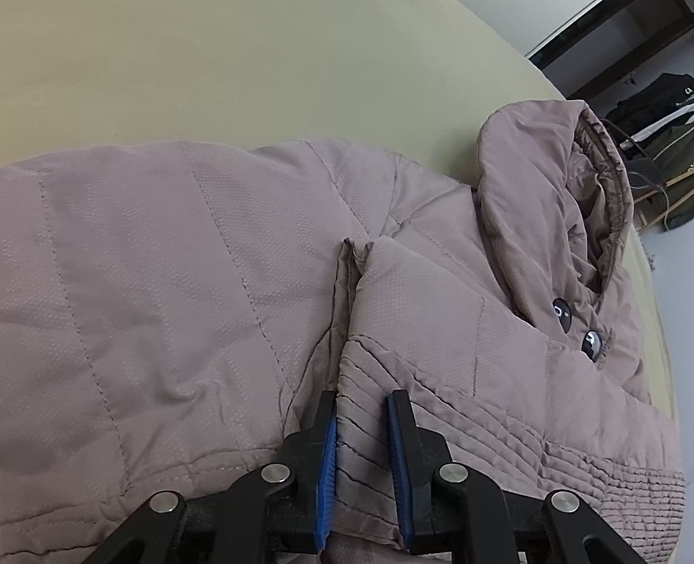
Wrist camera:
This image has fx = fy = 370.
[request] please estimate depth for the point at (x=541, y=146)
Answer in a sentence.
[reply] The distance between the lens and the point at (x=541, y=146) is 10.2 inches.
[request] is the point at (x=435, y=560) more distant from the lens than the point at (x=578, y=31)
[reply] no
[request] How far back from the lens is the point at (x=331, y=386)? Answer in a sentence.
[reply] The camera is separated from the point at (x=331, y=386) by 5.0 inches.
[request] is the camera less than 10 inches away from the point at (x=340, y=430)
[reply] yes
[request] Quick one: depth of the point at (x=442, y=388)? Answer in a sentence.
[reply] Looking through the camera, the point at (x=442, y=388) is about 5.3 inches away.
